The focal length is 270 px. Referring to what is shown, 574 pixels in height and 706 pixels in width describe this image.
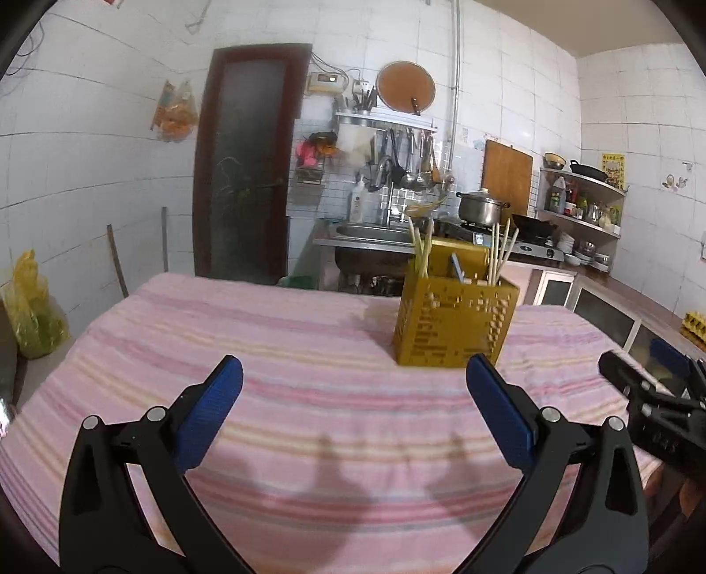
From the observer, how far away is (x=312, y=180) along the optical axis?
1401 mm

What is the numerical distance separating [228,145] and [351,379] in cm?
162.1

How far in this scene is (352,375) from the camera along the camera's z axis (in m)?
0.322

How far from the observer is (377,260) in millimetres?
1183

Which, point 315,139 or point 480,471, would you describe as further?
point 315,139

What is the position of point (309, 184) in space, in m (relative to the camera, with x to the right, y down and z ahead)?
(-0.252, -0.560, 1.503)

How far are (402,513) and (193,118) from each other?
75.24 inches

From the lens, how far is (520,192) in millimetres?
1607

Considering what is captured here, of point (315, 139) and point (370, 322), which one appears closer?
point (370, 322)

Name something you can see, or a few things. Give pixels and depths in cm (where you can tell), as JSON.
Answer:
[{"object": "pink striped tablecloth", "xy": [287, 353], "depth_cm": 34.3}, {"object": "dark door", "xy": [247, 164], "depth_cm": 144.8}, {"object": "sink", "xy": [371, 232]}, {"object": "steel pot", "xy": [481, 208], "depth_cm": 124.3}, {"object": "yellow perforated utensil holder", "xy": [455, 325], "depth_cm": 33.3}, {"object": "blue-handled utensil", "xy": [456, 264], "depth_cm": 37.5}]

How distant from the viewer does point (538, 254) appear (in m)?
1.246

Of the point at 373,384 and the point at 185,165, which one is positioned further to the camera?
the point at 185,165

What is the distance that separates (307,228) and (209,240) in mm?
655

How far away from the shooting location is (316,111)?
1357 millimetres

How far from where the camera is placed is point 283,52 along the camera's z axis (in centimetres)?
119.8

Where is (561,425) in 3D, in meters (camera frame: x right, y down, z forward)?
(0.062, 0.043, 0.054)

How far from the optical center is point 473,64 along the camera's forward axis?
4.223ft

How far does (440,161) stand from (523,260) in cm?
77.4
